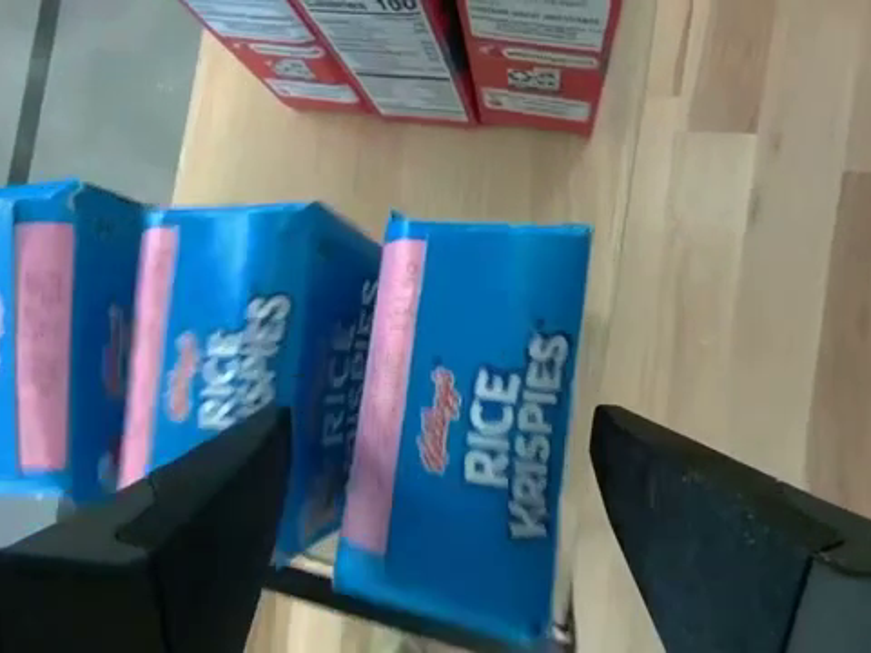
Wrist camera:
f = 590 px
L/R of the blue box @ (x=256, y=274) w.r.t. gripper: left
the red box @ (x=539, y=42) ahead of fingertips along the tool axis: 0.086 meters
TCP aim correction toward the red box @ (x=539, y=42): 0.030 meters right, then 0.076 meters up
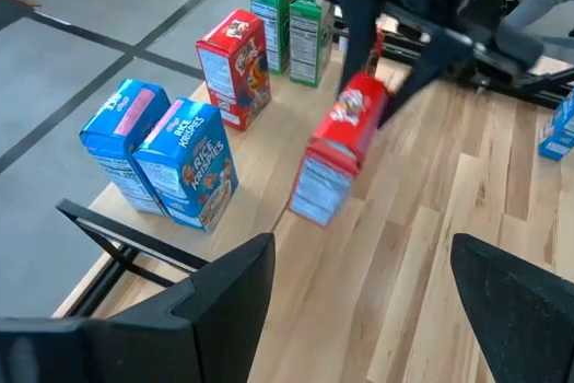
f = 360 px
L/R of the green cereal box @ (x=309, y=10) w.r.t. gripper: left
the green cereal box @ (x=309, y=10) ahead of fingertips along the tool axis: 0.371 meters
